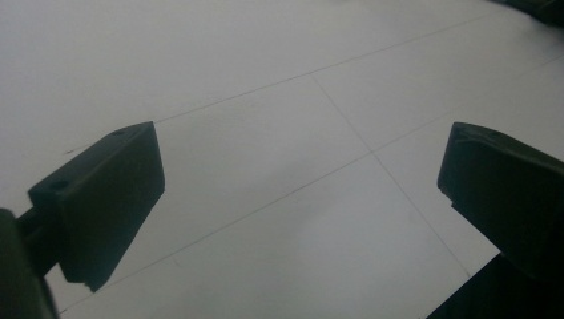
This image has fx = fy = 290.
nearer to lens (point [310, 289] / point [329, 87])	point [310, 289]
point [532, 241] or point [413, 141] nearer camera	point [532, 241]
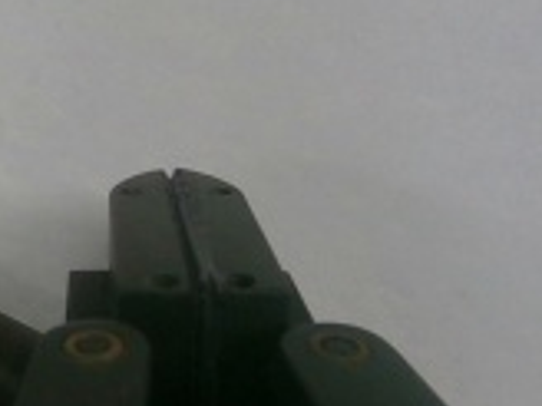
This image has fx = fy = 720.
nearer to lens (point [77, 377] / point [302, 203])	point [77, 377]
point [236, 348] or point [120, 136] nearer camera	point [236, 348]
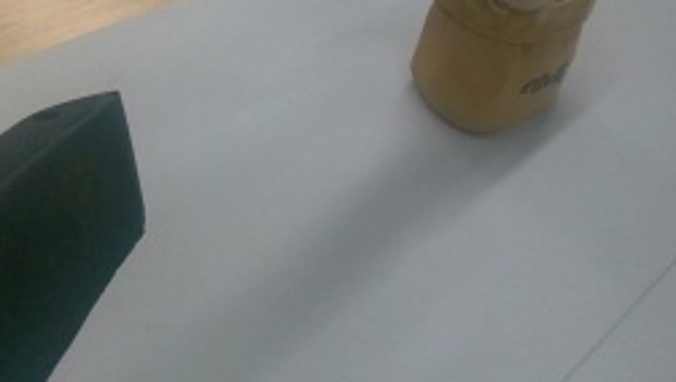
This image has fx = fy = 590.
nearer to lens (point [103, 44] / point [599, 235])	point [599, 235]
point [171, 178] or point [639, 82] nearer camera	point [171, 178]
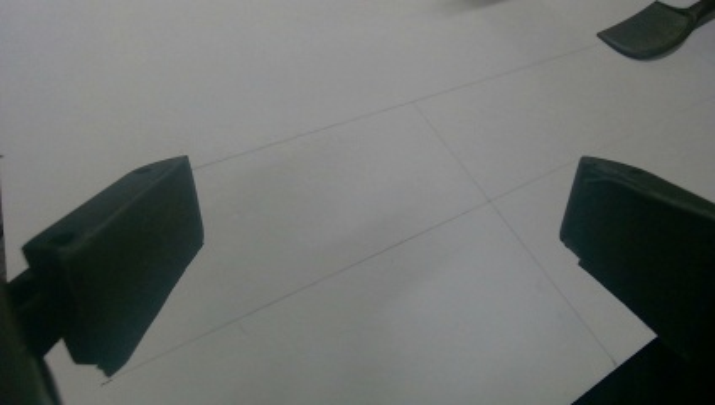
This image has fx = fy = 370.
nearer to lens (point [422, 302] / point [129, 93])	point [422, 302]
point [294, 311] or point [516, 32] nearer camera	point [294, 311]
